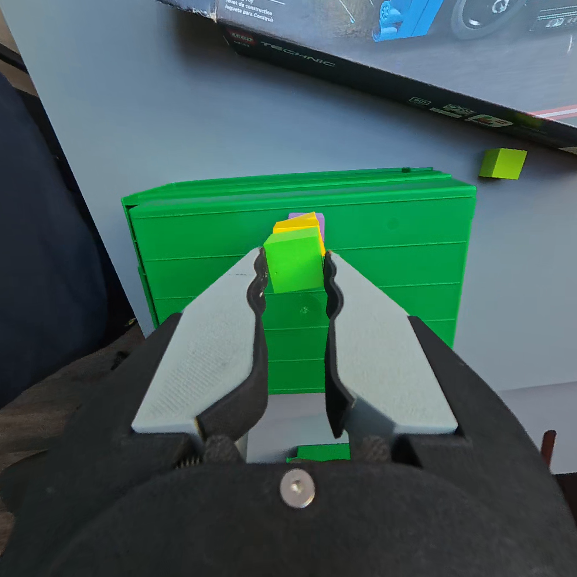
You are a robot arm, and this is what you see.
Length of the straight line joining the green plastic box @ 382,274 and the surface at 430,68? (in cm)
15.5 cm
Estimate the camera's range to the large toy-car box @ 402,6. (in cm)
19.9 cm
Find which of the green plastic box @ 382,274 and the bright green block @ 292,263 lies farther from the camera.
The green plastic box
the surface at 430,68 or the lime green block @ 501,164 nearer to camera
The surface at 430,68
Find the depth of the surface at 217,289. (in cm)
10.6 cm
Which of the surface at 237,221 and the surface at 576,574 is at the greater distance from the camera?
The surface at 237,221
